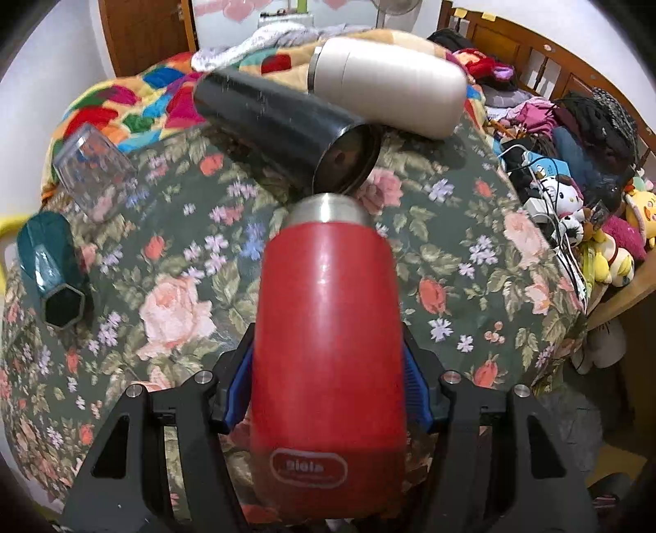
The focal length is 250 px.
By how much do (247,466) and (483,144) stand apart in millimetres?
441

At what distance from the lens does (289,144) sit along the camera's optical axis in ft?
0.420

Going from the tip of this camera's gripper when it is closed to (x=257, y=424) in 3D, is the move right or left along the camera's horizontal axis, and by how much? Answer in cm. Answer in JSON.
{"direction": "left", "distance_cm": 2.2}

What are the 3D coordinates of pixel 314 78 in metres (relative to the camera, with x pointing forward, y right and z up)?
(0.172, -0.012, 0.159)

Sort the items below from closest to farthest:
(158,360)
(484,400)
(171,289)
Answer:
(484,400)
(158,360)
(171,289)

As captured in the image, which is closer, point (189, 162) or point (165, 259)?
point (165, 259)

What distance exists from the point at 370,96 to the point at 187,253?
185 millimetres

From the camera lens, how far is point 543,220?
37.3 centimetres

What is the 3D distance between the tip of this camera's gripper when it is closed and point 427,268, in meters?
0.069

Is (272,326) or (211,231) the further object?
(211,231)

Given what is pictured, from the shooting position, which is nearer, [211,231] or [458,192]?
[211,231]

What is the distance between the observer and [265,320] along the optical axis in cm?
8.4

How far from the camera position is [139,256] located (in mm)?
144

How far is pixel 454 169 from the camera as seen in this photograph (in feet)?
0.625

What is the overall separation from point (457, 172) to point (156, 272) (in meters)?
0.246

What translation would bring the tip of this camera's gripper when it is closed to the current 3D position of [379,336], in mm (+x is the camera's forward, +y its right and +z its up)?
(-54, 16, 12)

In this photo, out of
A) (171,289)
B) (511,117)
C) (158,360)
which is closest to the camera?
(158,360)

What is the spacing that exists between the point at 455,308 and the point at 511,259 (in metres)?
0.069

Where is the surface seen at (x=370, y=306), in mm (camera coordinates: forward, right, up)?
(79, 13, -14)

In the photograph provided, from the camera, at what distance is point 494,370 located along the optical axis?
0.378 ft

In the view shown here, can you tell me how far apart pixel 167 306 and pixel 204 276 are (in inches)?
1.20

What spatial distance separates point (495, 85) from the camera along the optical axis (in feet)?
2.080

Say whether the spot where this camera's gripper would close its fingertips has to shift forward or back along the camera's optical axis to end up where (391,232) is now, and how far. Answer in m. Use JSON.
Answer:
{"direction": "forward", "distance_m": 0.026}

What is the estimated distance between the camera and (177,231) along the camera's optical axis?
0.154 meters

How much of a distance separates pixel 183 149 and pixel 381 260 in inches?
8.74

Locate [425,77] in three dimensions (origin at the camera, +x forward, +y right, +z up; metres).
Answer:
(0.148, 0.077, 0.148)

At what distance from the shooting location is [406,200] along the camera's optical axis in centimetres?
17.0
